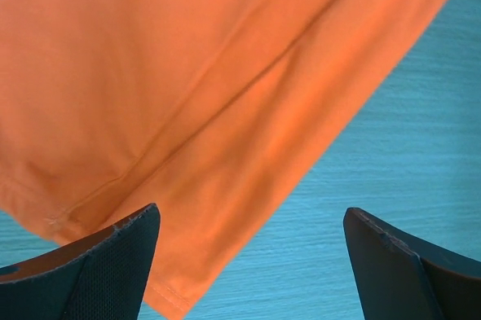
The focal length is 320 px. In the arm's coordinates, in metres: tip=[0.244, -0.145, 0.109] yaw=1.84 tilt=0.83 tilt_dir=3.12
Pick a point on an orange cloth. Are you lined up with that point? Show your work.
Orange cloth: at (191, 96)
Going straight down, the gripper lands at: (217, 188)
Error right in the picture ≈ -0.018 m
Error up in the picture ≈ 0.066 m
Picture right, in the arm's axes = (cos(yaw), sin(yaw)) = (cos(1.84), sin(1.84)) = (-0.266, 0.964)
Picture up, in the arm's axes = (-sin(yaw), cos(yaw)) = (-0.964, -0.266)
Move = error right × picture right + error up × picture up = -0.018 × (-0.266, 0.964) + 0.066 × (-0.964, -0.266) = (-0.059, -0.035) m
New position = tip + move = (0.244, -0.145) + (-0.059, -0.035) = (0.185, -0.180) m
Distance to move = √((-0.059)² + (-0.035)²) = 0.069 m
Lined up (within 0.02 m)? 0.069 ≥ 0.02, so no
